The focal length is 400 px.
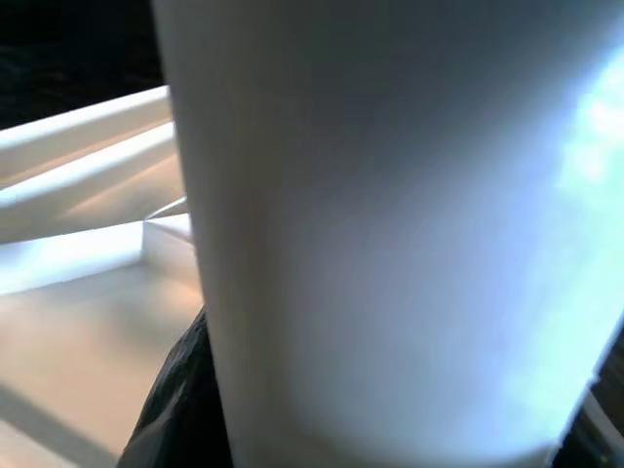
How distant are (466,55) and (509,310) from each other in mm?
35

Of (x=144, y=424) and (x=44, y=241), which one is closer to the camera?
(x=144, y=424)

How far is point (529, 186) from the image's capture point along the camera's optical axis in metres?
0.050

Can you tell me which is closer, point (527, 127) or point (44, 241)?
point (527, 127)

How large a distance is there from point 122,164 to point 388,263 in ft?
0.870

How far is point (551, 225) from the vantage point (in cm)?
5.2

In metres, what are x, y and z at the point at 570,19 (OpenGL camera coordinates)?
(0.028, 0.023, -0.042)

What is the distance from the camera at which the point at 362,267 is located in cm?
5.5

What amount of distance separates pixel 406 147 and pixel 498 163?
0.012 m

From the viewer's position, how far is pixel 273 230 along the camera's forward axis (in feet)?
0.182

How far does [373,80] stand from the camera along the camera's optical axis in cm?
4.6

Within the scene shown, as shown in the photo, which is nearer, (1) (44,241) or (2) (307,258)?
(2) (307,258)

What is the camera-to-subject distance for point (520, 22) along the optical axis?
0.043m

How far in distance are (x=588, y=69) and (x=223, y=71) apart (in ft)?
0.140

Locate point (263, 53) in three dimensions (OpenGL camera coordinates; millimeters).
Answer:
(-6, 21, -46)

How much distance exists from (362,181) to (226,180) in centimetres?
1.9

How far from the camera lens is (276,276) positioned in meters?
0.058

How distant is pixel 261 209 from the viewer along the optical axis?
0.055 m

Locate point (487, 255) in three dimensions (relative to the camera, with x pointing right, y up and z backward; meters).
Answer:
(0.024, -0.004, -0.053)

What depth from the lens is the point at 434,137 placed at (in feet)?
0.158

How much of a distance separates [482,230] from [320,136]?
0.025 meters
